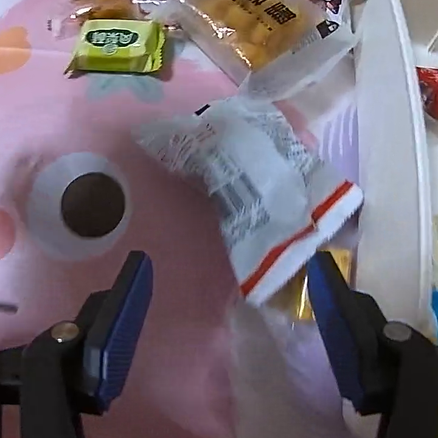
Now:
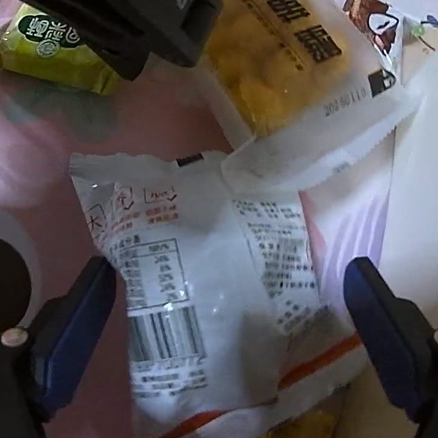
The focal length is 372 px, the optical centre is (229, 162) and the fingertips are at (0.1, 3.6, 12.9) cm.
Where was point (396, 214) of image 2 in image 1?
[363, 118]
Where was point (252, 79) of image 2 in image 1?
[244, 42]
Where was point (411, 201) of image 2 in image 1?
[369, 108]
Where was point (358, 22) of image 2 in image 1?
out of view
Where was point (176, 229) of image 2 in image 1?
[219, 137]
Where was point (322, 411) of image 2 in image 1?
[339, 245]
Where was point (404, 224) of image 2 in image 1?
[369, 126]
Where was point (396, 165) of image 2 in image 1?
[357, 84]
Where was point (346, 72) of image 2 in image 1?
[302, 26]
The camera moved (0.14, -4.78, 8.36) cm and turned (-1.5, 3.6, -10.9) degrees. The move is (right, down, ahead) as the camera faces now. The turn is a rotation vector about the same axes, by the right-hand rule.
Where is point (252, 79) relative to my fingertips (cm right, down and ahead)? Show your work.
Same point in image 1: (244, 42)
Lens distortion: too large to triangulate
Depth ~ 13.6 cm
Right of the camera = (x - centre x) * depth / focal length = (252 - 229) * 13.6 / 372 = 0.8 cm
Down from the camera = (y - centre y) * depth / focal length = (79 - 162) * 13.6 / 372 = -3.0 cm
From the fingertips = (right, down, depth) - fingertips = (0.8, -3.0, 13.6) - (0.1, 3.6, 12.9) = (0.7, -6.6, 0.7) cm
Between the fingers? no
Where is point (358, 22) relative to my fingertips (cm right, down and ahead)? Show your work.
Same point in image 1: out of view, so can't triangulate
Depth ~ 20.0 cm
Right of the camera ~ 7.6 cm
Down from the camera ~ -8.3 cm
From the fingertips = (right, down, depth) - fingertips = (7.6, -8.3, 20.0) - (0.1, 3.6, 12.9) = (7.5, -11.9, 7.1) cm
Between the fingers? no
